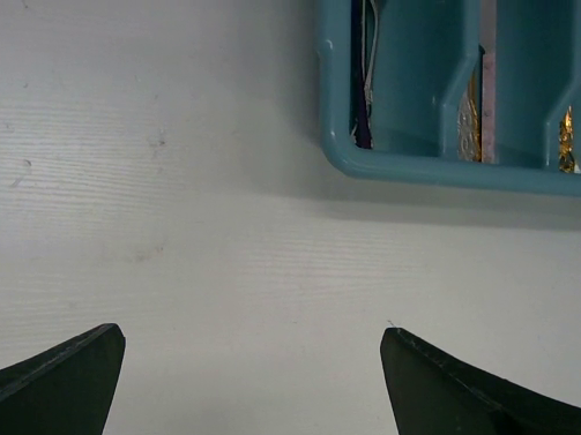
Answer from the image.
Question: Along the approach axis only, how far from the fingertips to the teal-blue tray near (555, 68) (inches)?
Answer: About 12.8 inches.

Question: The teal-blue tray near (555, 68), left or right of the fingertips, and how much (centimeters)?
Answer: Probably 26.2 centimeters right.

